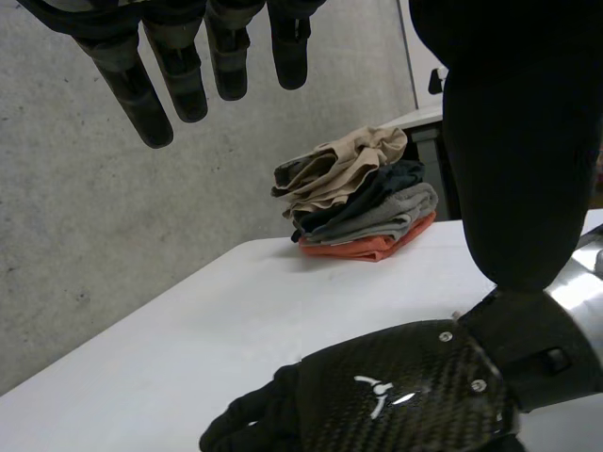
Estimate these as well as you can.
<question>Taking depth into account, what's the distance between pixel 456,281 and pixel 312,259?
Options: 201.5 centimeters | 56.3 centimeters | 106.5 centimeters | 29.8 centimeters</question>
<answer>29.8 centimeters</answer>
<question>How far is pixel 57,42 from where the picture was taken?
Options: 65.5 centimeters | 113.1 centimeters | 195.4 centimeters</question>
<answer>65.5 centimeters</answer>
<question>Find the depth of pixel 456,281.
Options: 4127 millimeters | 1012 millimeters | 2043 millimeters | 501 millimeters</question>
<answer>501 millimeters</answer>
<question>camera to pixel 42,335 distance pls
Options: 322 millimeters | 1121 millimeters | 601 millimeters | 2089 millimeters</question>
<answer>601 millimeters</answer>
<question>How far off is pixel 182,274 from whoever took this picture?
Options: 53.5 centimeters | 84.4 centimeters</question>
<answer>84.4 centimeters</answer>
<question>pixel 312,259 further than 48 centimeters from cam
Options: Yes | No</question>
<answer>Yes</answer>
